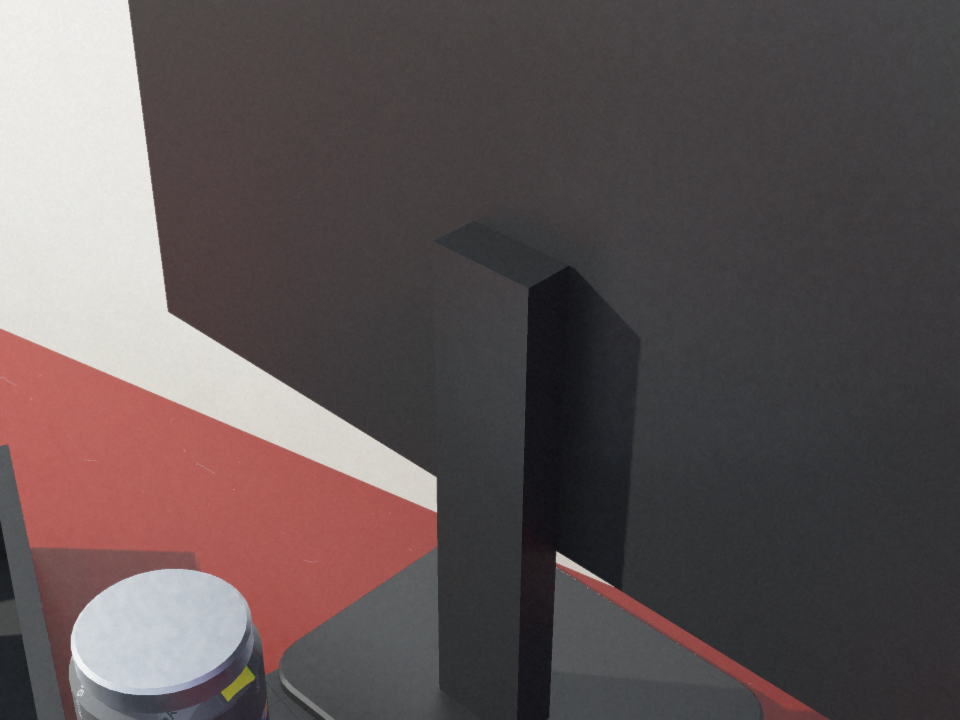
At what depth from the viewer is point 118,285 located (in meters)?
1.317

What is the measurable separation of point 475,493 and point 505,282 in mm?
122

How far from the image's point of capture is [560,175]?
0.626 metres

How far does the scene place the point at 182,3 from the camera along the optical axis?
30.15 inches

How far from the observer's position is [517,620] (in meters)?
0.733

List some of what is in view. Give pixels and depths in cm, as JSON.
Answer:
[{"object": "jar", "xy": [168, 651], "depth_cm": 66.7}]

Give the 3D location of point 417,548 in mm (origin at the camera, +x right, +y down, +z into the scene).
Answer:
(-37, 112, 921)

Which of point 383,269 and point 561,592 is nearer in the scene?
point 383,269

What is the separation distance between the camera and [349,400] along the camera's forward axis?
0.807 metres

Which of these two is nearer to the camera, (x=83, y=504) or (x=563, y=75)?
(x=563, y=75)

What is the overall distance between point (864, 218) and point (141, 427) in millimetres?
612

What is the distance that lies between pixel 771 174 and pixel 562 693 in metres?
0.358

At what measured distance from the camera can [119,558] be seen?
91.2 cm

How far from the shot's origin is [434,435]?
0.765 metres

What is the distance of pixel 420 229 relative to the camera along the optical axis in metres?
0.706

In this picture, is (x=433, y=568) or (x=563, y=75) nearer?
(x=563, y=75)

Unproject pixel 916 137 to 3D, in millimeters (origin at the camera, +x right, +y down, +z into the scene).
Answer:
(142, -72, 502)
